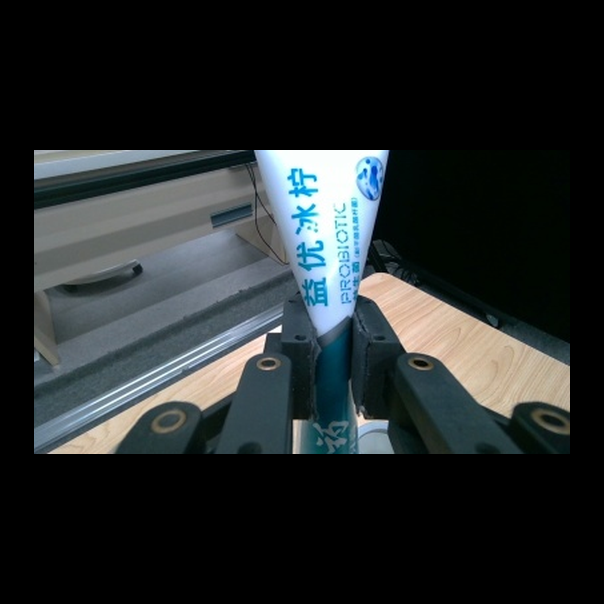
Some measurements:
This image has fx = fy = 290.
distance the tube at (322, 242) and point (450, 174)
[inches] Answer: 47.9 inches.
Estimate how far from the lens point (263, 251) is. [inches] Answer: 70.8 inches.
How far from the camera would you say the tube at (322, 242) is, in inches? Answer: 3.3 inches.
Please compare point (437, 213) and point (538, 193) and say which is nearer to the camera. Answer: Point (538, 193).
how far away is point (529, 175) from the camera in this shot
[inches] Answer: 34.3 inches.
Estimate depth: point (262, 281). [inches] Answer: 61.6 inches.
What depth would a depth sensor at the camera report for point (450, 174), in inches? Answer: 42.1 inches.
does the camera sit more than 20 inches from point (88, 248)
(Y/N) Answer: Y.
